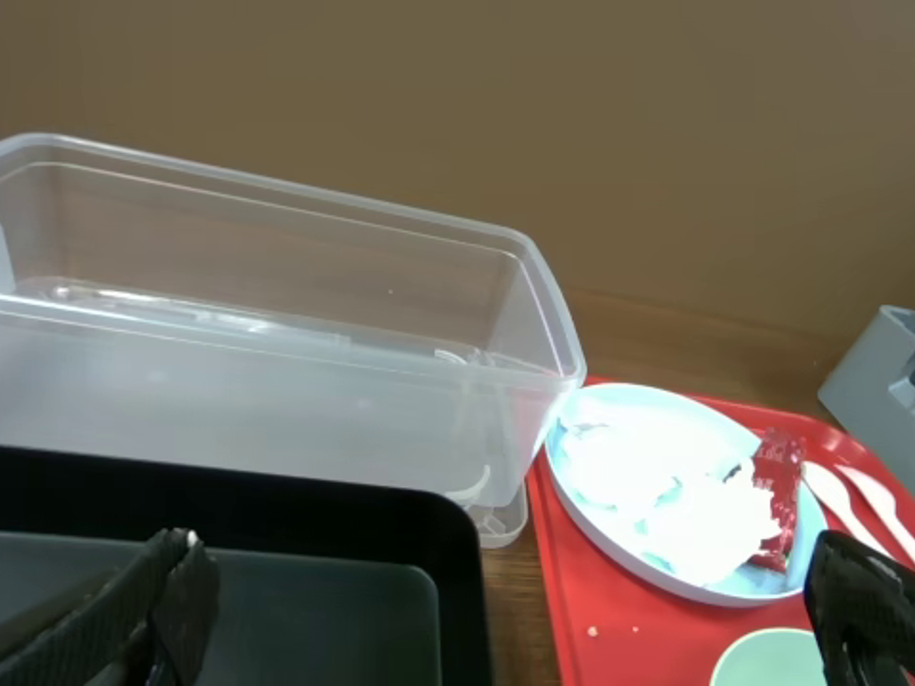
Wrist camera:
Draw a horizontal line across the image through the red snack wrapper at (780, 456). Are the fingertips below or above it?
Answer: In the image, the fingertips are below the red snack wrapper at (780, 456).
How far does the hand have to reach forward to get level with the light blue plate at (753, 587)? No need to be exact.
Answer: 18 cm along the approach axis.
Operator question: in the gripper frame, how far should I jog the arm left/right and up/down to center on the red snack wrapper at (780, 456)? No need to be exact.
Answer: It's 18 cm right and 18 cm down in the gripper's frame.
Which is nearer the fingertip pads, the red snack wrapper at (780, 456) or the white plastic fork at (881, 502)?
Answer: The red snack wrapper is nearest.
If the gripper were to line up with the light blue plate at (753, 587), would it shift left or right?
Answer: Hmm, right.
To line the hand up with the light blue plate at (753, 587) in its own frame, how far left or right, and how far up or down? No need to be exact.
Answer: In gripper coordinates, pointing the fingers straight at the light blue plate at (753, 587) calls for a shift of 14 cm right and 20 cm down.
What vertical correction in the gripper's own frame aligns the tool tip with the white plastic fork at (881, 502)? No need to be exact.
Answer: Shift 23 cm down.
